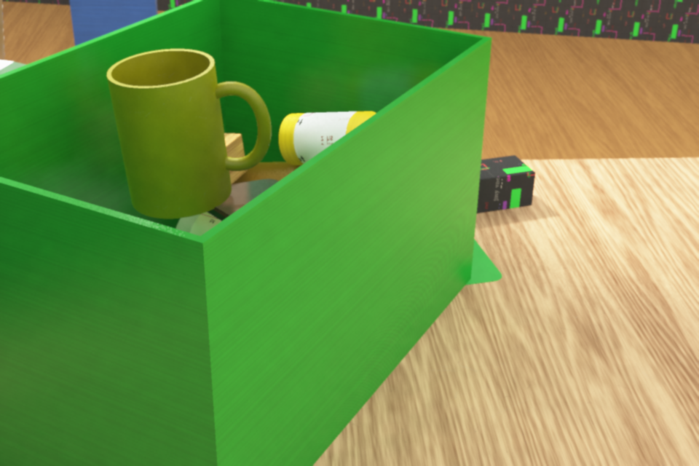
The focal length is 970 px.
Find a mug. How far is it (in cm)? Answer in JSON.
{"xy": [178, 131], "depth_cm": 68.8}
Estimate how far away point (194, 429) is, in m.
0.529
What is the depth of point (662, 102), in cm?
342.0
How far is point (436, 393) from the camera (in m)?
0.722
